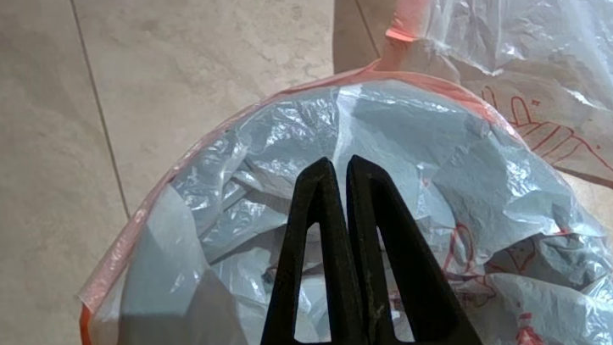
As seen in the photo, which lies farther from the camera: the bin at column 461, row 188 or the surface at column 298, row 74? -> The more distant is the surface at column 298, row 74.
